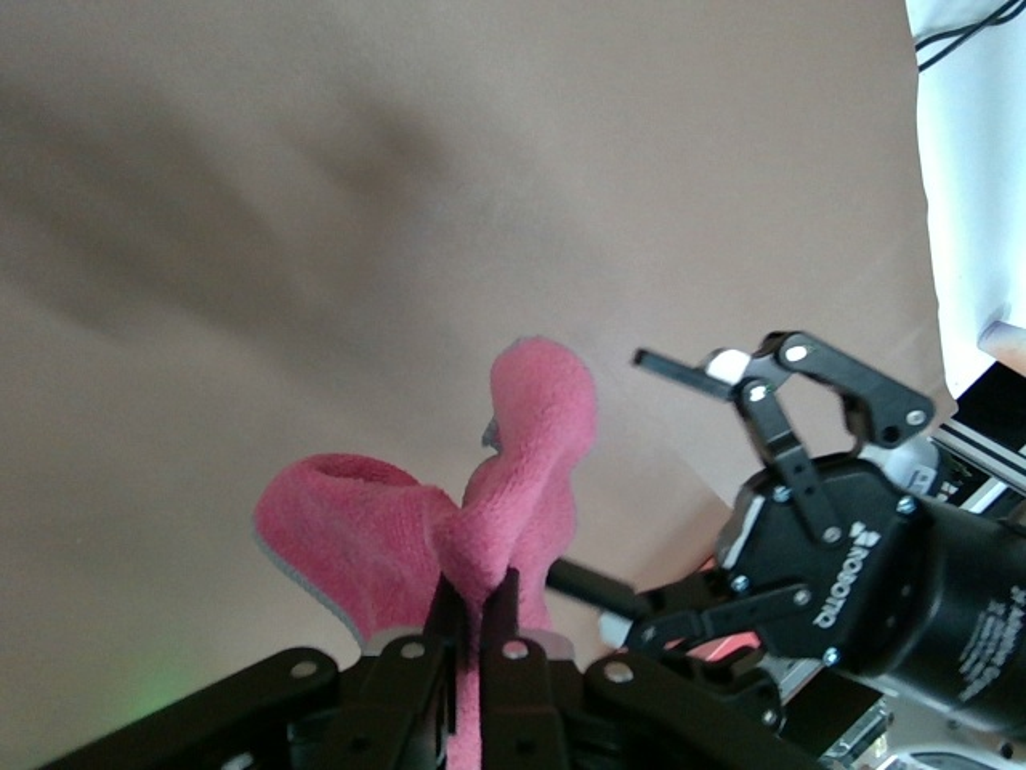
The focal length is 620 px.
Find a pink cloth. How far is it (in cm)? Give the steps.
Location: (369, 536)
Opposite edges: (358, 637), (594, 436)
Size in pixels = sqrt((594 - 358)**2 + (637 - 436)**2) = 310 px
Physical size ~ 8.4 cm
Depth = focal length * physical size / size in pixels = 620 * 8.4 / 310 = 16.8 cm
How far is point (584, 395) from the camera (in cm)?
16.6
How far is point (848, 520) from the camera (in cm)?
24.2
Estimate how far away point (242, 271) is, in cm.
38.2
